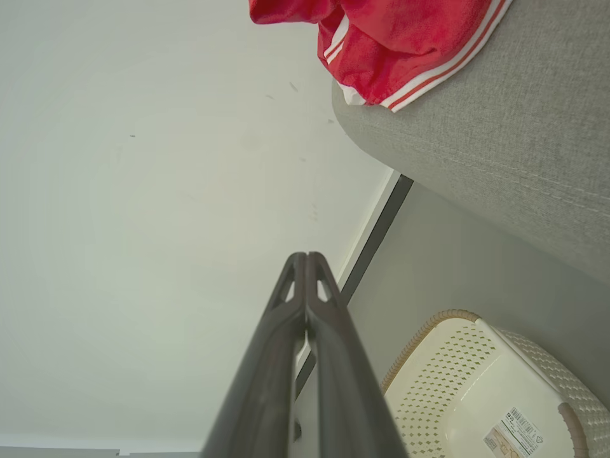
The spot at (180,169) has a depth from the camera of 24.8 inches.
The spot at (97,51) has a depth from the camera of 20.6 inches.
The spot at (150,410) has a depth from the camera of 36.1 inches.
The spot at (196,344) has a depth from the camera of 33.0 inches.
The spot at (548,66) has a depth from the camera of 5.9 inches.
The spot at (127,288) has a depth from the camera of 28.5 inches.
